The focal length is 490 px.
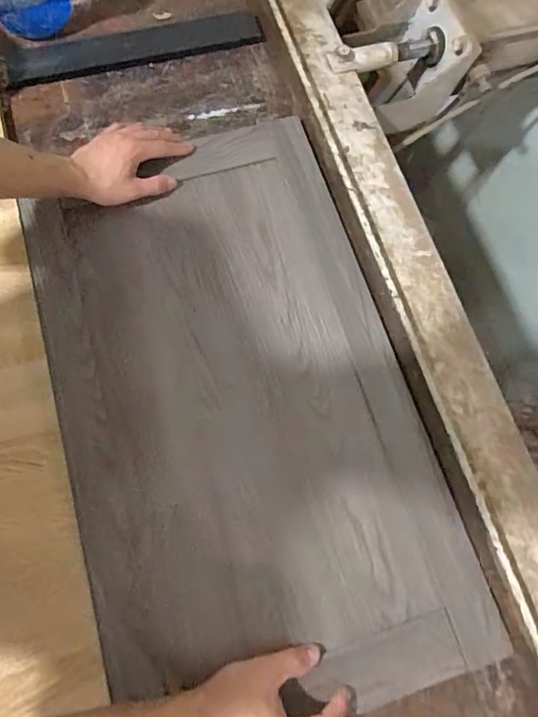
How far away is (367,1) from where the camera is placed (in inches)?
39.99

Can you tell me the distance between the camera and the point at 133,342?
0.562 meters

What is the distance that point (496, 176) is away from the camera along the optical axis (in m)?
1.079

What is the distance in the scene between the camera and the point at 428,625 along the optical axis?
557 millimetres

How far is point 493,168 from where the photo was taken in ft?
3.521

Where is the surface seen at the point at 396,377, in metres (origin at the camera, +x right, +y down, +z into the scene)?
(0.145, 0.017, 0.590)

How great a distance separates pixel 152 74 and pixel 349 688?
0.758 metres

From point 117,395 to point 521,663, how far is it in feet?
1.636

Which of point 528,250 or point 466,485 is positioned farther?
point 528,250

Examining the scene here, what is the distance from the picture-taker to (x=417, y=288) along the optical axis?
606 millimetres

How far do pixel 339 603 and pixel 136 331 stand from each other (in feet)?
1.180

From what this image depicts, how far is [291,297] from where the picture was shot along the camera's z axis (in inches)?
23.81

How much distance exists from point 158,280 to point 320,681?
445mm

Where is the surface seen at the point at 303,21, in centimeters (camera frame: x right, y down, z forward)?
(5.1, -48.6, 64.3)

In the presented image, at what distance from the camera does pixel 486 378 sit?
0.599 metres

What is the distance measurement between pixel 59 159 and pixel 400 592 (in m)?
0.594

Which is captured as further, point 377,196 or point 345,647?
point 377,196

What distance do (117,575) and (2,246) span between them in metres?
0.385

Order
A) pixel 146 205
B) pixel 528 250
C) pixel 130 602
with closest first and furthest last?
pixel 130 602
pixel 146 205
pixel 528 250

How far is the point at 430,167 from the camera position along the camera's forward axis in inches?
46.18

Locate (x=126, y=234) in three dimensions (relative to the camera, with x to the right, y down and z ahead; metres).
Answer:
(-0.176, -0.153, 0.566)

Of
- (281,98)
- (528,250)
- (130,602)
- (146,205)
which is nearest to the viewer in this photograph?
(130,602)
